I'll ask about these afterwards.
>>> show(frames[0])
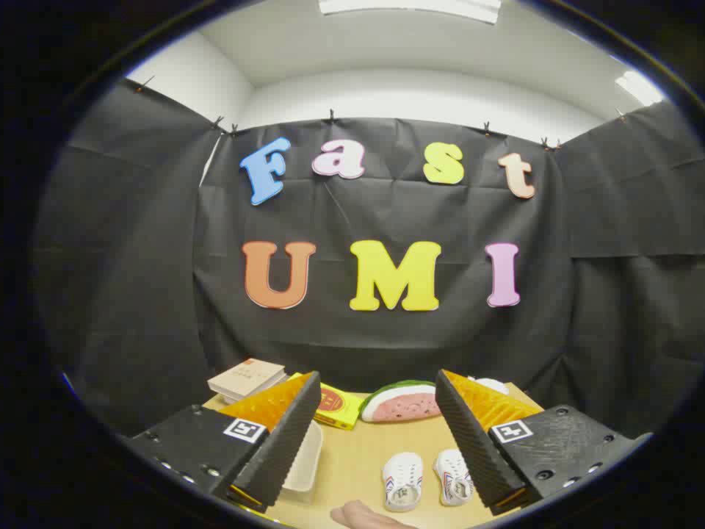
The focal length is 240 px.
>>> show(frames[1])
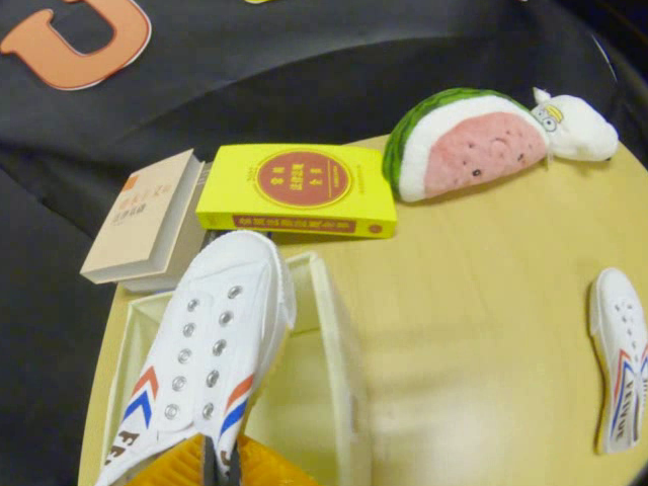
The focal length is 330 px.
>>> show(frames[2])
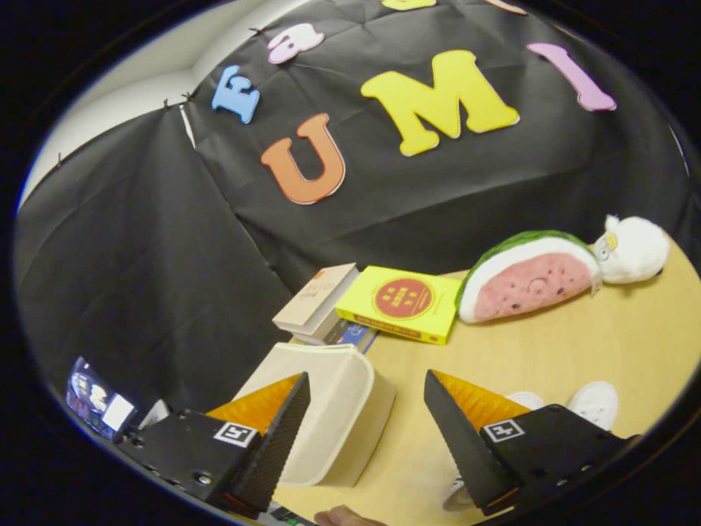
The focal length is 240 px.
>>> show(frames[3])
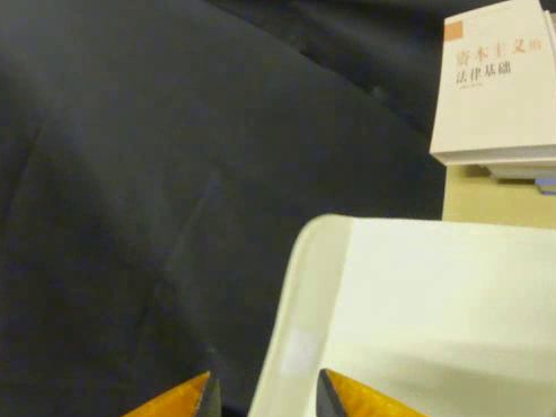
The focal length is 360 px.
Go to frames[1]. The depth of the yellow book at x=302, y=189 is 17.3 inches.
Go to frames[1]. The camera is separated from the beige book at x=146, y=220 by 16.9 inches.
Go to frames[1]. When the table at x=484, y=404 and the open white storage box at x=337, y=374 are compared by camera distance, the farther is the table.
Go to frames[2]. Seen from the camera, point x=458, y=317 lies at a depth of 17.8 inches.
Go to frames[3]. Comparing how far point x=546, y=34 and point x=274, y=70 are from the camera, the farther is point x=274, y=70.
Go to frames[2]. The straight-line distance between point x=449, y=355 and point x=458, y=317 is 4.2 inches.
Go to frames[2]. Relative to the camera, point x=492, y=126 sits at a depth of 15.9 inches.
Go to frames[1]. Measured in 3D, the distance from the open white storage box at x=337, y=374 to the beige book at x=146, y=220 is 15.2 inches.
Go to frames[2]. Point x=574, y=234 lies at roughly 16.7 inches from the camera.
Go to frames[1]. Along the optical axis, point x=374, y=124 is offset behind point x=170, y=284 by 8.6 inches.
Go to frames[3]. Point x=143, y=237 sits 24.0 inches from the camera.
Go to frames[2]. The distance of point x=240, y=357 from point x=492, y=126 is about 50.2 inches.
